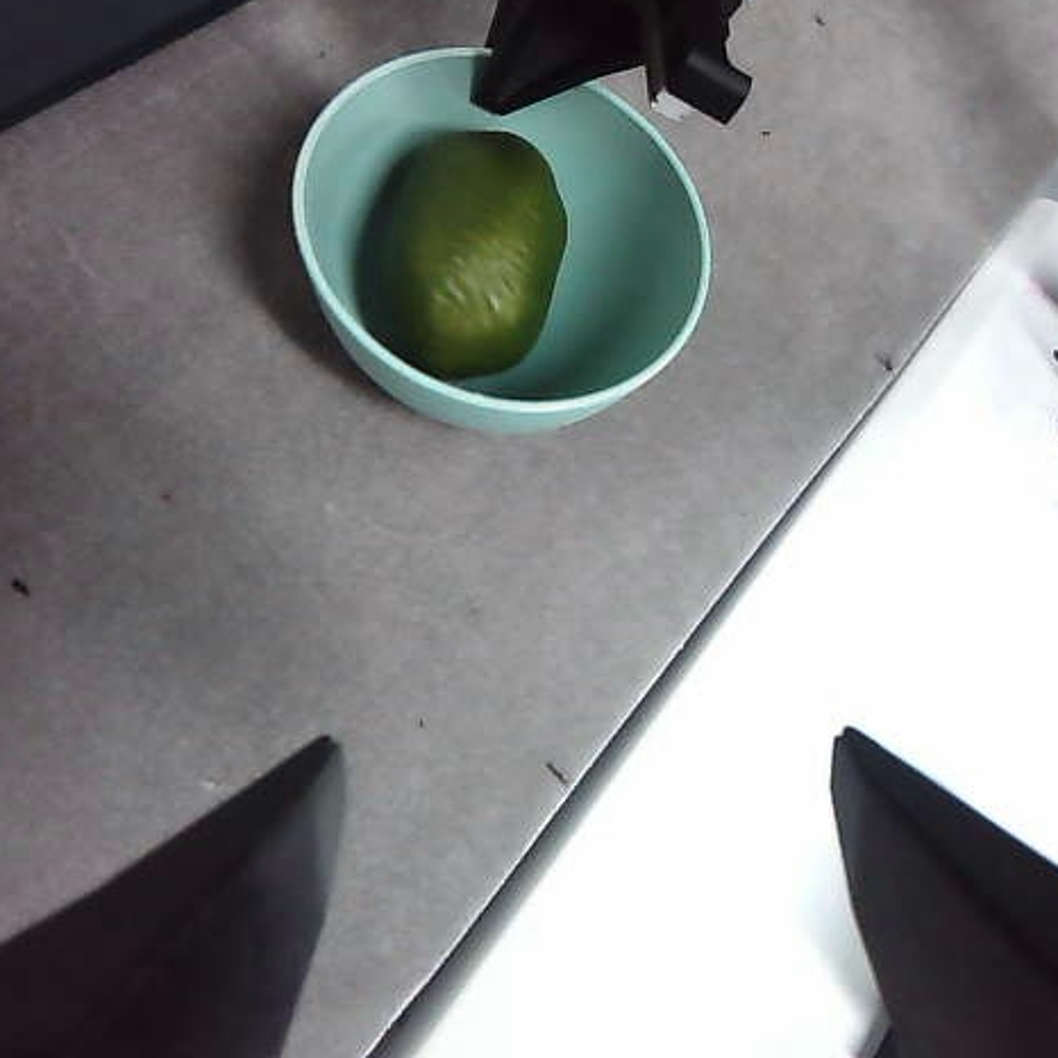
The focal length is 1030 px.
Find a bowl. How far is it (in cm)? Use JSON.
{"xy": [632, 284], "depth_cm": 34.0}
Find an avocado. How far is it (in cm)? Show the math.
Position in the image: (471, 234)
Opposite edges: (446, 134), (496, 371)
Size in the image = √((496 − 446)² + (371 − 134)²) = 242 px
Real size ≈ 7.4 cm
Distance from the camera = focal length × real size ÷ size in the image = 1030 × 7.4 ÷ 242 = 31.5 cm
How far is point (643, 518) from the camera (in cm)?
35.5
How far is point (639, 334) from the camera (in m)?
0.329
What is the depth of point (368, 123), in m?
0.303
